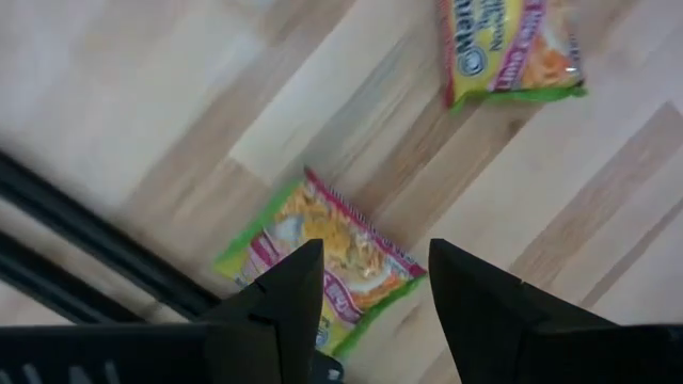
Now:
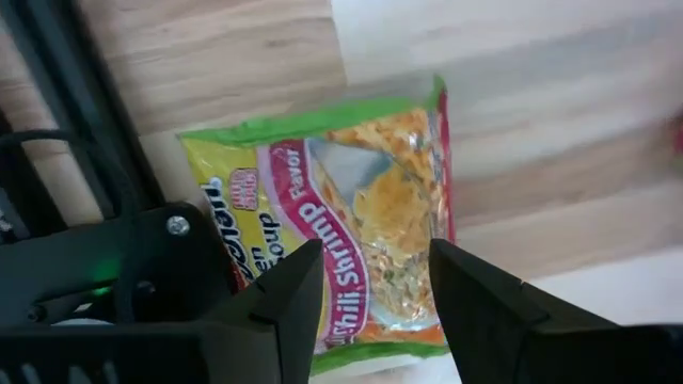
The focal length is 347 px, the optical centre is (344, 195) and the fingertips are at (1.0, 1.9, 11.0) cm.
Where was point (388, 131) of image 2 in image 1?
[293, 203]
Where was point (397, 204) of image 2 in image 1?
[318, 232]
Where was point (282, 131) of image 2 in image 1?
[250, 235]
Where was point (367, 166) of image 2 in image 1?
[294, 225]
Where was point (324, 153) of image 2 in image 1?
[274, 231]
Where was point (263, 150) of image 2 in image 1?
[248, 248]
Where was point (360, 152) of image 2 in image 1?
[287, 221]
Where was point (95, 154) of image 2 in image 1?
[179, 301]
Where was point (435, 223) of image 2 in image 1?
[346, 227]
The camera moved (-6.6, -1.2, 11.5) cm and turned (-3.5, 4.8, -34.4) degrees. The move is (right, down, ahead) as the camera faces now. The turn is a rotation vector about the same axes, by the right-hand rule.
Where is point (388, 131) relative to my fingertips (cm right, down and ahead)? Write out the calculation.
Match in image 1: (293, 203)
Lens distortion: small
With the camera's turn undone = (293, 203) rotated by (3.5, -4.8, 34.4) degrees = (275, 144)
Parallax in x = 275 - 388 = -113 px
Pixels from centre = 275 - 344 = -69 px
Depth = (focal length * move right - pixels from centre * move ahead) / parallax = (347 * (-6.6) - (-69) * 11.5) / (-113) = (-2290.2 - (-793.5)) / (-113) = -1496.7 / (-113) = 13.2 cm
Right of the camera = (x - centre x) * depth / focal length = (388 - 344) * 13.2 / 347 = 1.7 cm
Down from the camera = (y - centre y) * depth / focal length = (131 - 195) * 13.2 / 347 = -2.4 cm
From the fingertips = (right, down, depth) - fingertips = (1.7, -2.4, 13.2) - (1.0, 1.9, 11.0) = (0.7, -4.3, 2.2) cm
Is that point where the fingertips would close? no
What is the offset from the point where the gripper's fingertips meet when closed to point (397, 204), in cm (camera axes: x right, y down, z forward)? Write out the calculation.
Match in image 1: (318, 232)
Lens distortion: small
With the camera's turn undone = (318, 232) rotated by (3.5, -4.8, 34.4) degrees = (280, 182)
Parallax in x = 280 - 397 = -117 px
Pixels from centre = 280 - 344 = -64 px
Depth = (focal length * move right - pixels from centre * move ahead) / parallax = (347 * (-6.6) - (-64) * 11.5) / (-117) = (-2290.2 - (-736)) / (-117) = -1554.2 / (-117) = 13.3 cm
Right of the camera = (x - centre x) * depth / focal length = (397 - 344) * 13.3 / 347 = 2.0 cm
Down from the camera = (y - centre y) * depth / focal length = (204 - 195) * 13.3 / 347 = 0.3 cm
From the fingertips = (right, down, depth) - fingertips = (2.0, 0.3, 13.3) - (1.0, 1.9, 11.0) = (1.0, -1.6, 2.3) cm
Is that point where the fingertips would close? no
